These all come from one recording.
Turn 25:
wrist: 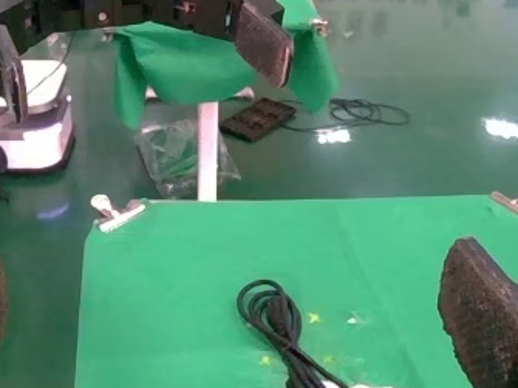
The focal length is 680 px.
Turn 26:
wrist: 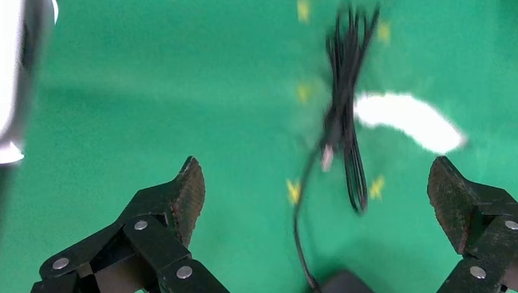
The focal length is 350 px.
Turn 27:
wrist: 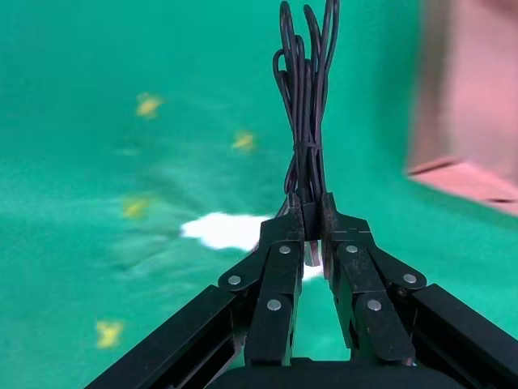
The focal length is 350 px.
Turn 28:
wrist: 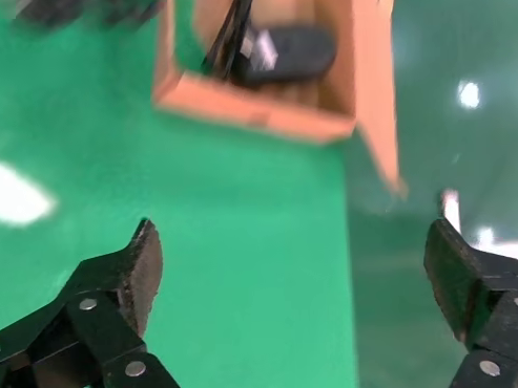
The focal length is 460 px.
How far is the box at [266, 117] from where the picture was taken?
The estimated depth of the box at [266, 117] from the camera is 16.0 in.
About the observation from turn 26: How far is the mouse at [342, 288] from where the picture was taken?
The mouse at [342, 288] is at a depth of 10.0 in.
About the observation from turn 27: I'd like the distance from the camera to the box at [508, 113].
The box at [508, 113] is at a depth of 14.4 in.
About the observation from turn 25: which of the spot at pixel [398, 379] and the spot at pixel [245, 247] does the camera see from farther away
Between the spot at pixel [398, 379] and the spot at pixel [245, 247], the more distant from the lens is the spot at pixel [245, 247].
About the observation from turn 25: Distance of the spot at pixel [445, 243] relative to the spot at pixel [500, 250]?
In the real scene, the spot at pixel [500, 250] and the spot at pixel [445, 243] are separated by 2.5 in, point to point.
